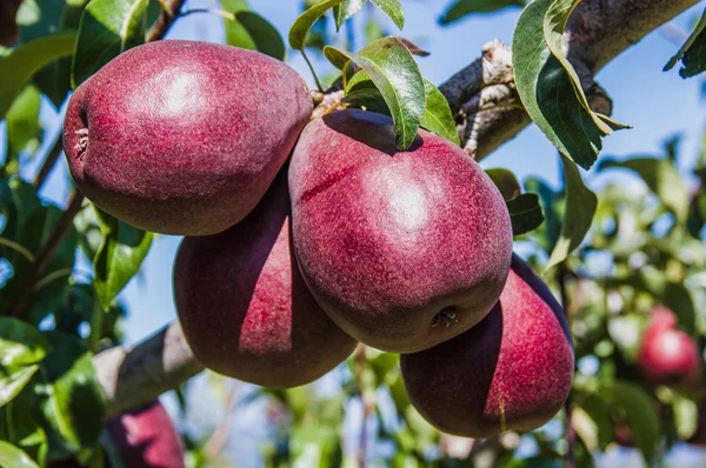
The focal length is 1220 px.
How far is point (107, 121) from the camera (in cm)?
40.5
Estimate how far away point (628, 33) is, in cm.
48.1
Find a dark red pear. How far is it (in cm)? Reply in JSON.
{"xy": [184, 134], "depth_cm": 40.4}
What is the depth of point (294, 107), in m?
0.441
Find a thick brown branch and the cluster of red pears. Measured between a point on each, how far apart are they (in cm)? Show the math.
Thick brown branch: at (145, 369), depth ≈ 53.7 cm
Cluster of red pears: at (321, 234), depth ≈ 40.9 cm
Gap across the image ≈ 10.0 cm
Depth gap = 53.7 - 40.9 = 12.8 cm
Straight-line distance = √(gap across the image² + depth gap²) = √(10.0² + 12.8²) = 16.2 cm
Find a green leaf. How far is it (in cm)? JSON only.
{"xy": [68, 396], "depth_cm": 52.1}
